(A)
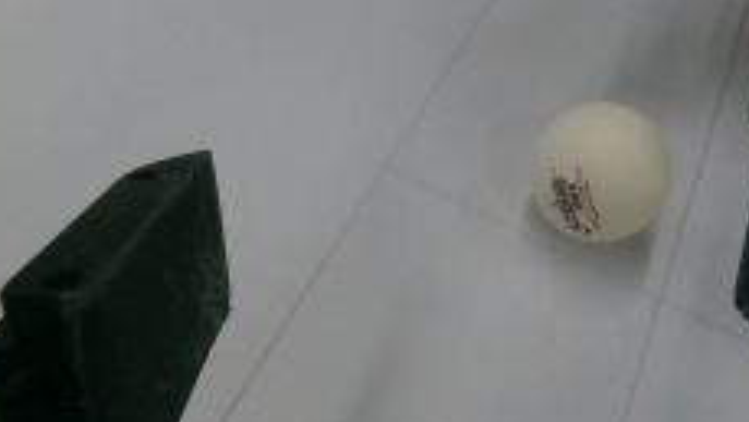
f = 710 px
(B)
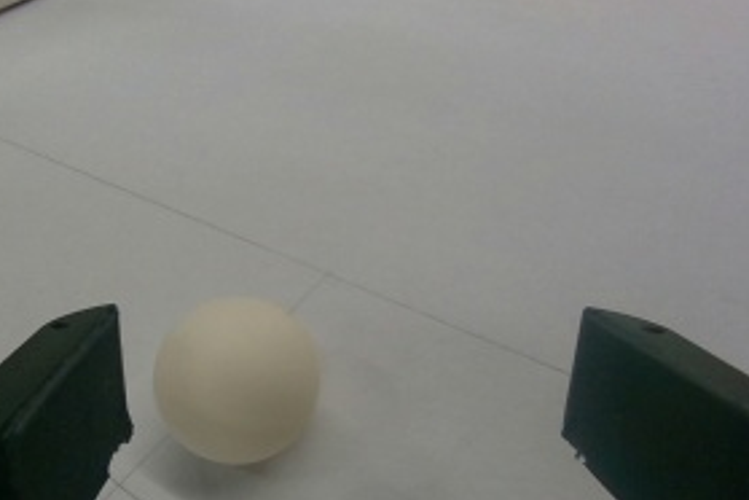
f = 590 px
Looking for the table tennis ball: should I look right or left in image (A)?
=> right
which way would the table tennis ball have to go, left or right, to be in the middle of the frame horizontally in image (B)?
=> right
